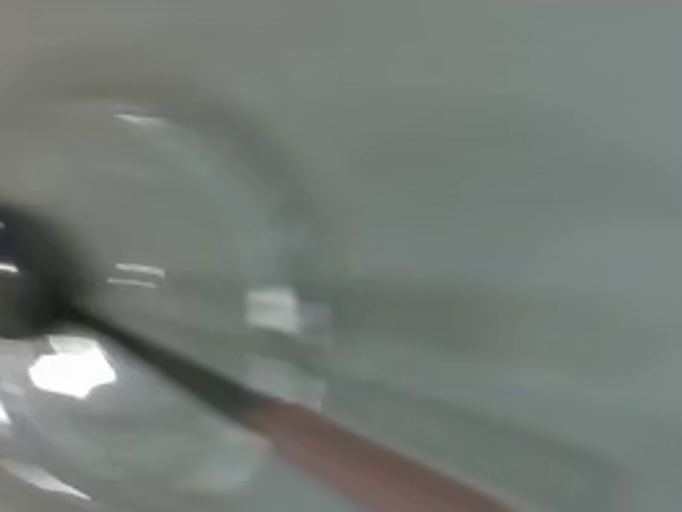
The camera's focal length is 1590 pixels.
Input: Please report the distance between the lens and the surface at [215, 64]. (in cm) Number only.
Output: 30.8
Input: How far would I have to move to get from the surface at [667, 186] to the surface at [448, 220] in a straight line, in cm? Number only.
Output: 4.1
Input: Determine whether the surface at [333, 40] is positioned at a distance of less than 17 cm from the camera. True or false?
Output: False
